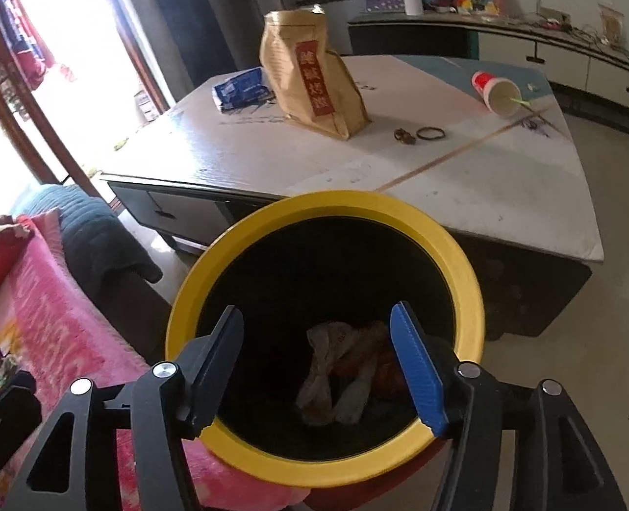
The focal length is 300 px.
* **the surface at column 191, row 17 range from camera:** 125.7 centimeters
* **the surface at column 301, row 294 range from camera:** 39.7 centimeters
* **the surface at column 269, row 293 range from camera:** 36.6 centimeters
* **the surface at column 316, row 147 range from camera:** 53.6 centimeters
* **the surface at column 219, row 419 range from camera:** 21.4 centimeters
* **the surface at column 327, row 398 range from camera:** 40.0 centimeters
